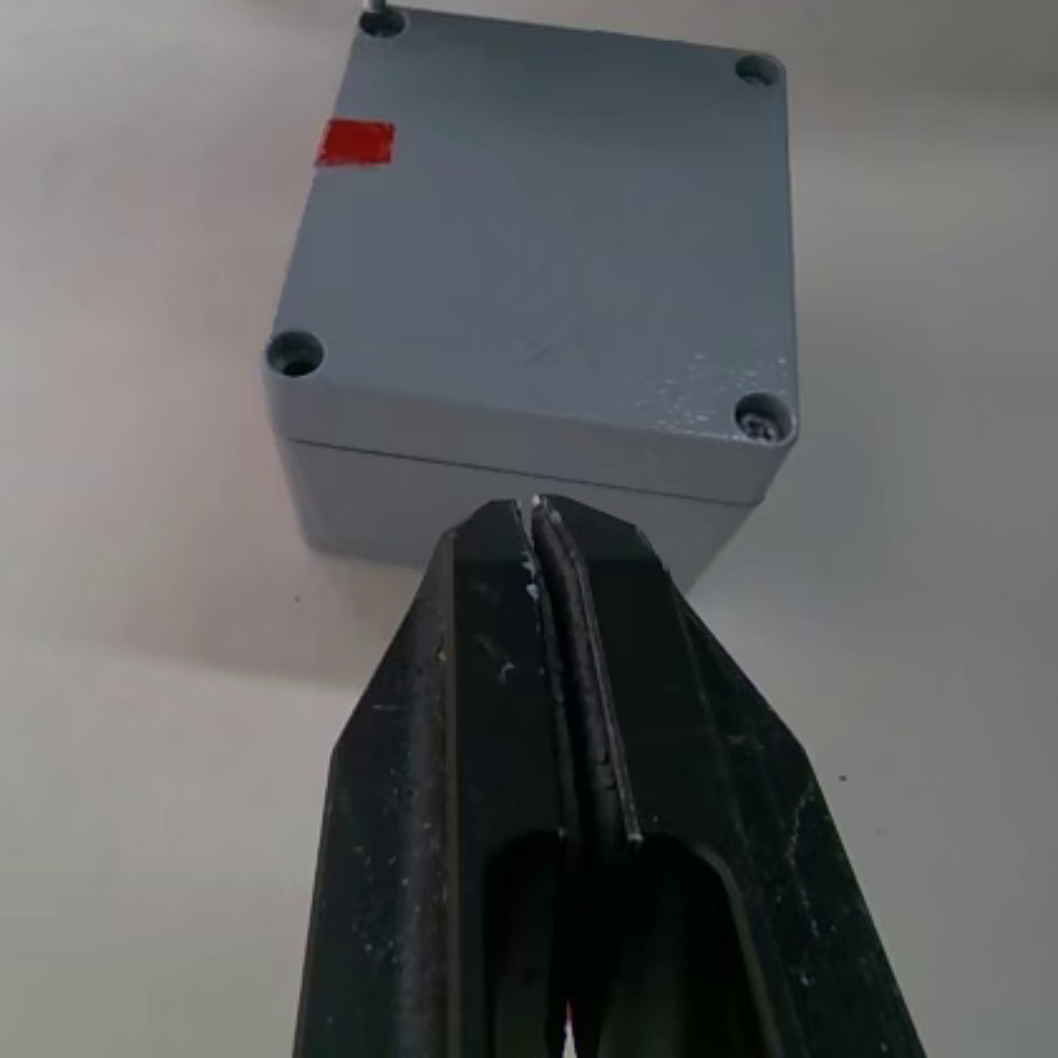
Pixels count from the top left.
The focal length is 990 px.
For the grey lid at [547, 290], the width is 7 cm.
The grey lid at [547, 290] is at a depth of 13 cm.
